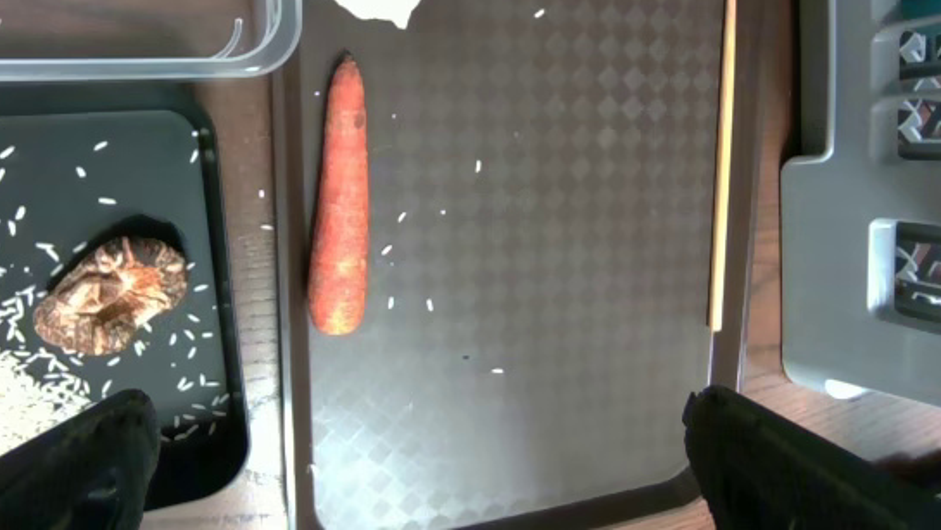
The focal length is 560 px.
food scrap position in the image: (109, 292)
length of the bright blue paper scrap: not visible
serving tray (x, y): (593, 254)
